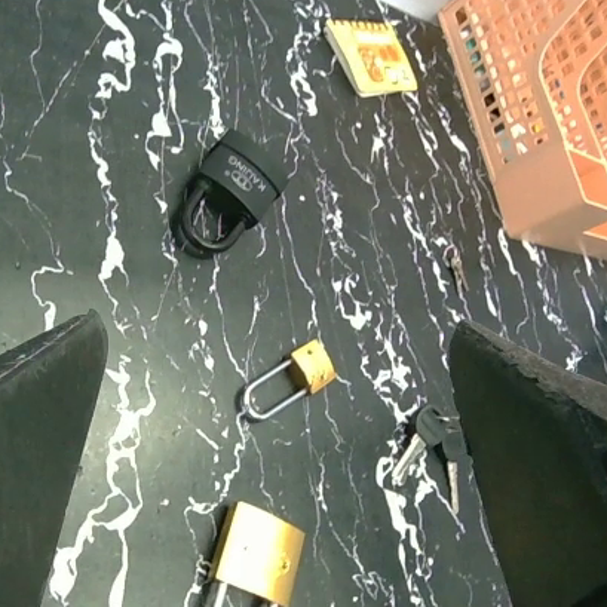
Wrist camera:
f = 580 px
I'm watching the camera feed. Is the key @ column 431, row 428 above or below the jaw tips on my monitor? below
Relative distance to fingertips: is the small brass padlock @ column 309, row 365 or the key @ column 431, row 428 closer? small brass padlock
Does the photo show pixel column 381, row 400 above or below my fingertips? below
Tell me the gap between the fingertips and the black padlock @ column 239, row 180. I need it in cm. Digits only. 24.9
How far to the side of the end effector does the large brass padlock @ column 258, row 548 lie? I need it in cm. 0.9 left
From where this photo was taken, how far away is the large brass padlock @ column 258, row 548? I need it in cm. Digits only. 30.4
